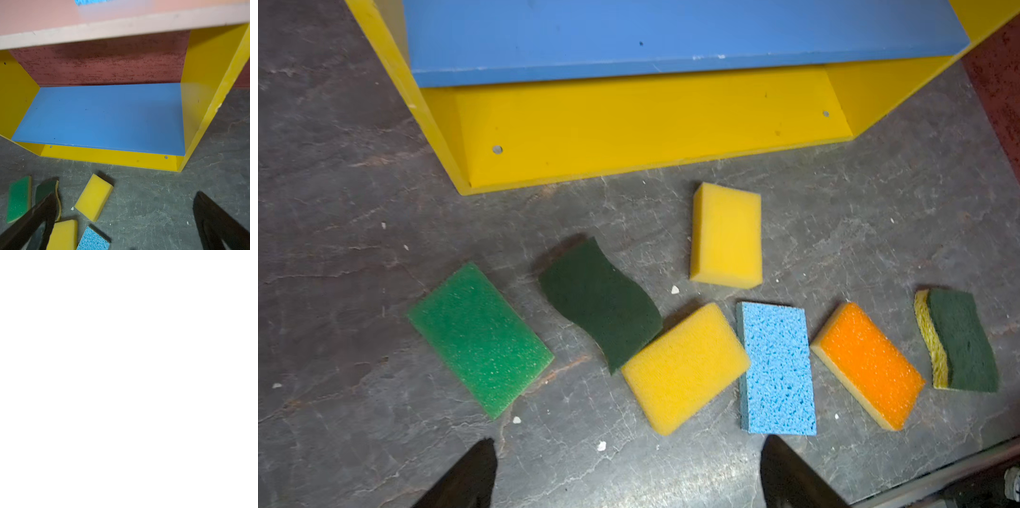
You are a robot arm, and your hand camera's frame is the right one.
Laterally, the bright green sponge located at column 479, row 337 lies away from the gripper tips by 12.8 cm to the left.
